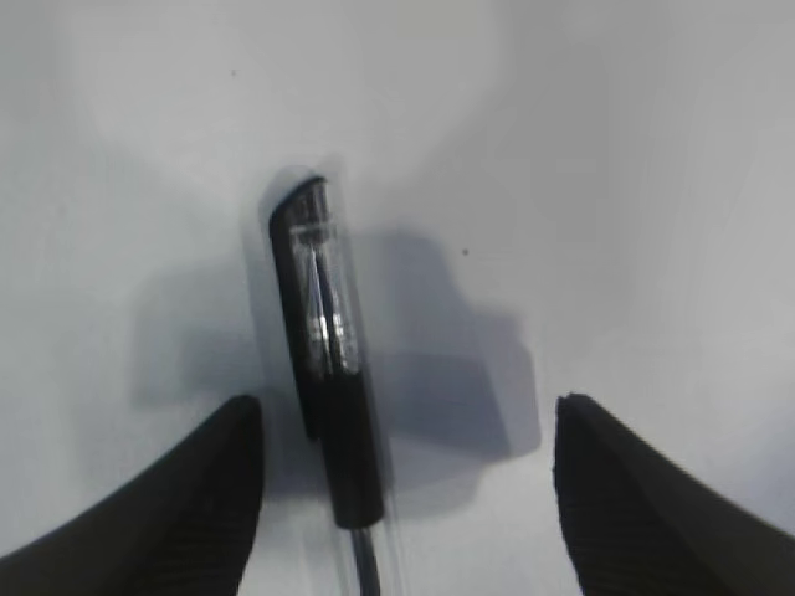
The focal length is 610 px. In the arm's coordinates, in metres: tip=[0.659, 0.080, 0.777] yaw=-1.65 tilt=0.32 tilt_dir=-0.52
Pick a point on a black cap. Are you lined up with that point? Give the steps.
Black cap: pixel (326, 371)
Where the gripper would land: (406, 430)
Error right in the picture ≈ -0.017 m
Error up in the picture ≈ 0.014 m
Picture right, in the arm's axes = (cos(yaw), sin(yaw)) = (cos(-1.65), sin(-1.65)) = (-0.079, -0.997)
Picture up, in the arm's axes = (-sin(yaw), cos(yaw)) = (0.997, -0.079)
Move = error right · picture right + error up · picture up = -0.017 · (-0.079, -0.997) + 0.014 · (0.997, -0.079) = (0.015, 0.016) m
Target = tip + move = (0.659, 0.080) + (0.015, 0.016) = (0.674, 0.096) m
Length of the move = √(0.015² + 0.016²) = 0.022 m
Lined up (within 0.02 m)? 0.022 ≥ 0.02, so no
